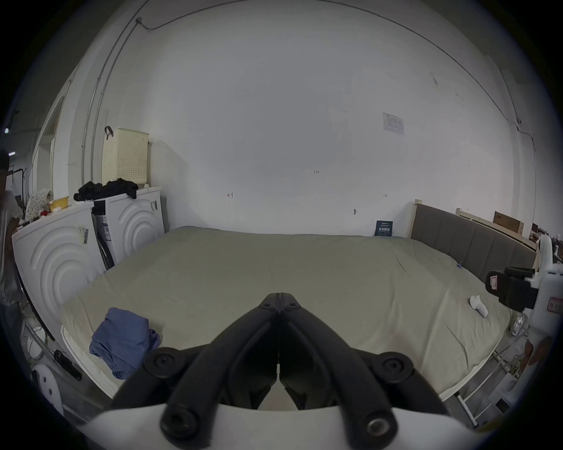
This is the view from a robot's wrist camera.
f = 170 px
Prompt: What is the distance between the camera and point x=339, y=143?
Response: Maybe 1.106 meters.

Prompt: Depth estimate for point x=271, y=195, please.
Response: Approximately 1.225 meters.

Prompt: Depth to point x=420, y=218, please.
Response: It's 1.067 meters away.

